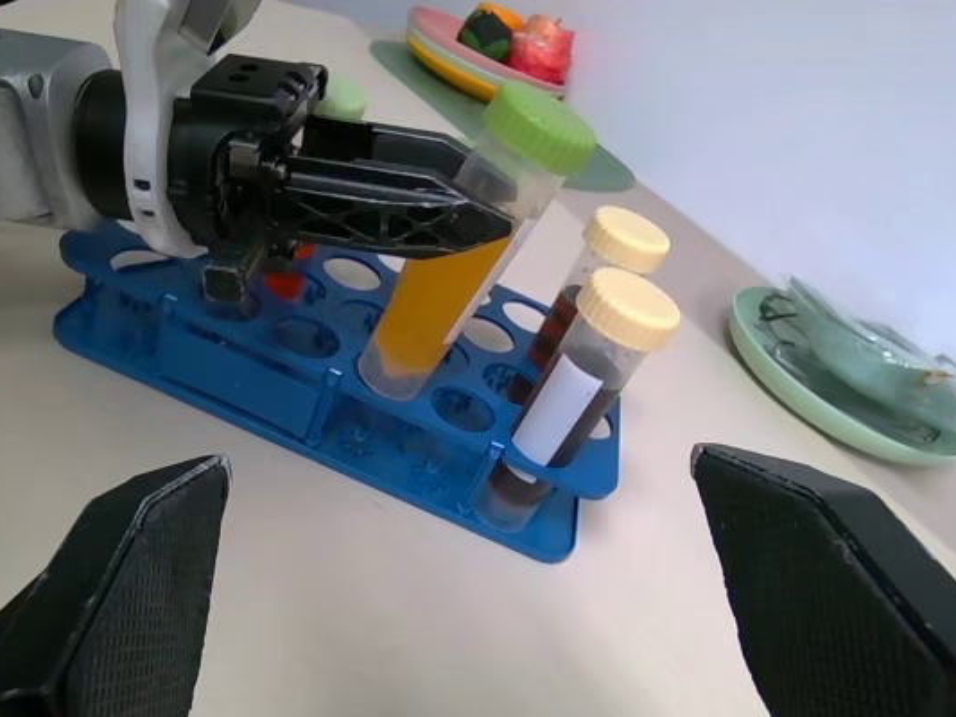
Q: Which way should the wrist camera pan, left or right, to bring the blue rack at (269, 368) to the middle of the image?
A: Left.
Q: If an object sitting exactly at the photo's centre swapped places with the blue rack at (269, 368), which way would the blue rack at (269, 368) move, left or right?
A: Right.
